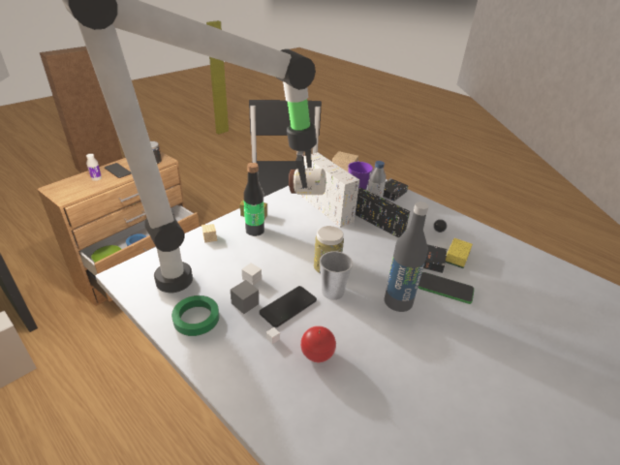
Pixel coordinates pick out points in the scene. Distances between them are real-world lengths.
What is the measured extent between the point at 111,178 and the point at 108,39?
58.39 inches

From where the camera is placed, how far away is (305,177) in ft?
3.766

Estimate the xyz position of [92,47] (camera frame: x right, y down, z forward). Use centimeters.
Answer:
(-38.0, -32.3, 73.9)

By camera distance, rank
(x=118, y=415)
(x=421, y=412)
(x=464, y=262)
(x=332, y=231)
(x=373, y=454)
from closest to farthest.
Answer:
(x=373, y=454), (x=421, y=412), (x=332, y=231), (x=464, y=262), (x=118, y=415)

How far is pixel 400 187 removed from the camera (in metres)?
1.544

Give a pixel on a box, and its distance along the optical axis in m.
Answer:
(382, 212), 1.344 m

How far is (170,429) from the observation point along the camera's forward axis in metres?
1.726

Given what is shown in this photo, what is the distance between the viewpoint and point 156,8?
77.0 centimetres

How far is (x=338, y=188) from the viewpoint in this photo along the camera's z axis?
4.296ft

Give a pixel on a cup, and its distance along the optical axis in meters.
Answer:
[332, 279], 1.054 meters

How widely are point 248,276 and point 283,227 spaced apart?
0.279m

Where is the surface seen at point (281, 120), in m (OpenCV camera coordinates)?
(-0.170, -0.664, 2.510)

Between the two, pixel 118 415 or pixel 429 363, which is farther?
pixel 118 415

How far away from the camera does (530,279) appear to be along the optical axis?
121.2 centimetres

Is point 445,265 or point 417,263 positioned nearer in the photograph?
point 417,263

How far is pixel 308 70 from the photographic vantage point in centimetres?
98.4

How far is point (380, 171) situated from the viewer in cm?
141.7

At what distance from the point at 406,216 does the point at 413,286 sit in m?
0.331

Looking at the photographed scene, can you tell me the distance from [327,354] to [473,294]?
1.547ft

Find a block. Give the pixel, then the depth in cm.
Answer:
(244,296), 103.3 cm
